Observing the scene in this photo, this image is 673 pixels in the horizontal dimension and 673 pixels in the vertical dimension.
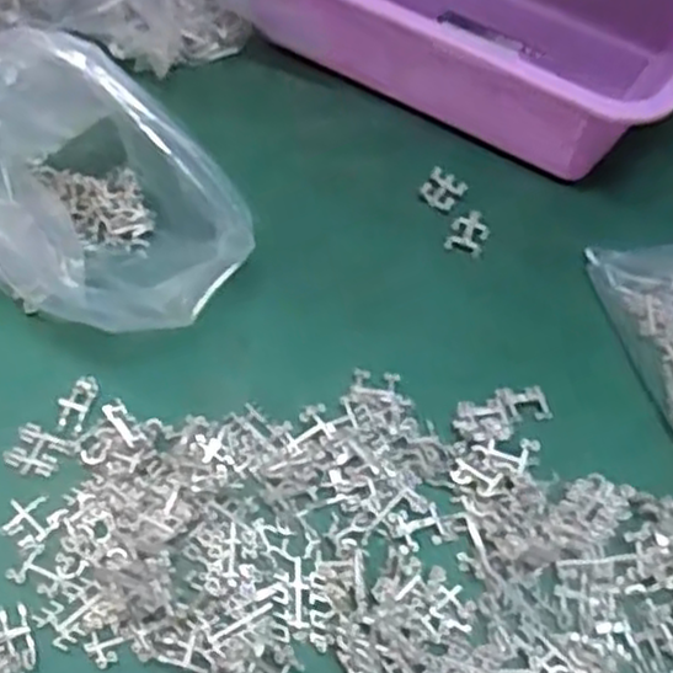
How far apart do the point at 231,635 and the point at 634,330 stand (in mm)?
292

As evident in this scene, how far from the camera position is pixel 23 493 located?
0.43 metres

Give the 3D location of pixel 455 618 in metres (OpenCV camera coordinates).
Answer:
(0.053, 0.127, 0.403)

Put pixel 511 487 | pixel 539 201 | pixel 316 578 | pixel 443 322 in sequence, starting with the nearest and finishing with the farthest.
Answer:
pixel 316 578
pixel 511 487
pixel 443 322
pixel 539 201

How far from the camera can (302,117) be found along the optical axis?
61.5cm

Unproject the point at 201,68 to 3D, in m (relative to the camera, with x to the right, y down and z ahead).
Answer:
(-0.094, -0.177, 0.638)

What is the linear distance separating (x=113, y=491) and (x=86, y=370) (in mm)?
83

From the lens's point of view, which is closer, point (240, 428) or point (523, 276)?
point (240, 428)

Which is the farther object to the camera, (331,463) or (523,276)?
(523,276)

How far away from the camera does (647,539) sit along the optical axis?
44.2cm

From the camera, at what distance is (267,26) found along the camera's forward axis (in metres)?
0.61

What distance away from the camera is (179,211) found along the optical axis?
1.743ft

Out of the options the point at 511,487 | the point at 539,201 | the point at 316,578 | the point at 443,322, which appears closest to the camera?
the point at 316,578

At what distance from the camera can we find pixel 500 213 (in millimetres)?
584

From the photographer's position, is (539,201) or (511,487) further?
(539,201)

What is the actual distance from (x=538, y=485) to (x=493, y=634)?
8.2cm

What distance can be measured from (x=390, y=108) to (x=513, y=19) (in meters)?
0.14

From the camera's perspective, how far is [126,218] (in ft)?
1.75

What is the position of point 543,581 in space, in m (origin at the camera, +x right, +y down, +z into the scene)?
(0.097, 0.116, 0.428)

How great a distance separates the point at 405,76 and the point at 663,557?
0.33 metres

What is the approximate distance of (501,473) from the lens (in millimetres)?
456

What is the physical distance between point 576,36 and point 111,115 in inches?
13.40

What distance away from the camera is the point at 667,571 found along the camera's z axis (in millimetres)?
434
